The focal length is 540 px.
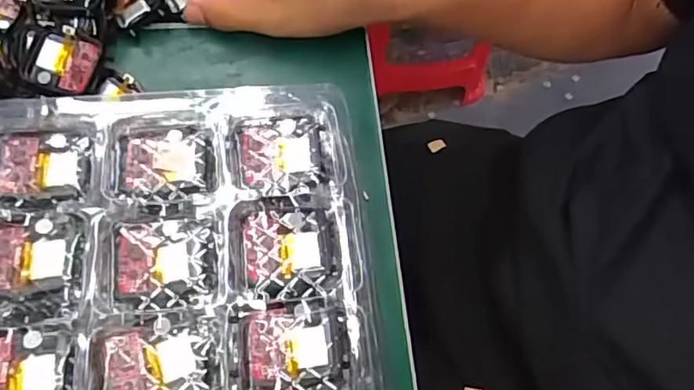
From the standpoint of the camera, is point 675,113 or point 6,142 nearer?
point 6,142

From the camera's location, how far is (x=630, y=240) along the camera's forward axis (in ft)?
1.196

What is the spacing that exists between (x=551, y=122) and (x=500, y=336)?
0.202 meters

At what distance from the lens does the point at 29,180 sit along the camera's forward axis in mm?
255

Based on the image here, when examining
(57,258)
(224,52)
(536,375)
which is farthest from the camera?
(536,375)

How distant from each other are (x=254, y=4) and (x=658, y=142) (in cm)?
28.2

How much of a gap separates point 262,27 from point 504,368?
31.7 cm

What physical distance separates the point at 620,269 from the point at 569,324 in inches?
2.22

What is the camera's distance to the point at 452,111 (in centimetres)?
124.8

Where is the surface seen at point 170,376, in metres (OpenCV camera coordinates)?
(-0.073, 0.075, 0.226)

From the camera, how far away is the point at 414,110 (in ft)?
4.168

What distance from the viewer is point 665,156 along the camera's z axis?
1.182 feet

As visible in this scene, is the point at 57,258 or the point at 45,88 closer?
the point at 57,258

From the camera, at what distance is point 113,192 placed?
24.9 cm

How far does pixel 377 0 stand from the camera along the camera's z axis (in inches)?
13.36

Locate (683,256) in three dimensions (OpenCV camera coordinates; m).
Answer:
(0.215, 0.039, 0.347)

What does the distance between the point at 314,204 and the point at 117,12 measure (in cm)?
20.9

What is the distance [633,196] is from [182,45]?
31.7 cm

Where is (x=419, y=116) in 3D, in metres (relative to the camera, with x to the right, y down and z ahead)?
(0.169, -0.183, 1.267)

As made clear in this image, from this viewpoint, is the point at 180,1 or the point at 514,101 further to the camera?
the point at 514,101

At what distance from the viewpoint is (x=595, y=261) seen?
1.235 ft

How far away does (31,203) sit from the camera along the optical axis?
247 millimetres

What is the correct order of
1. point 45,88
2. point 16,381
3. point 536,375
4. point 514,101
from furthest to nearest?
point 514,101, point 536,375, point 45,88, point 16,381
